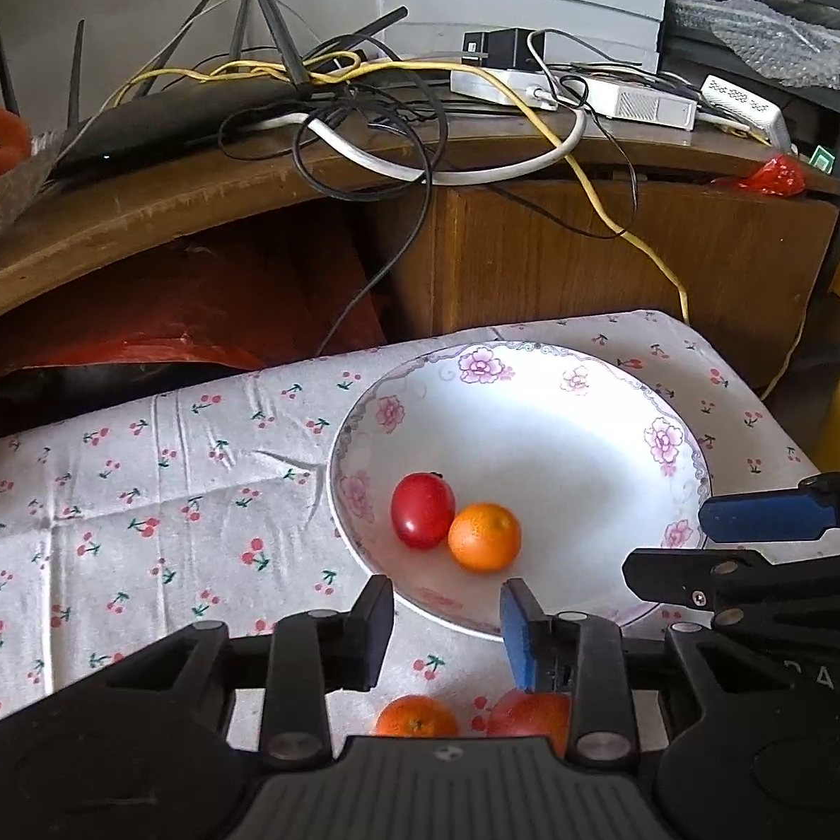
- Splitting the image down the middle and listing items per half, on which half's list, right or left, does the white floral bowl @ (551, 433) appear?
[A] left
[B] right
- [B]
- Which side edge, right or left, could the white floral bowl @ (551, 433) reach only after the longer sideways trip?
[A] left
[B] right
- [A]
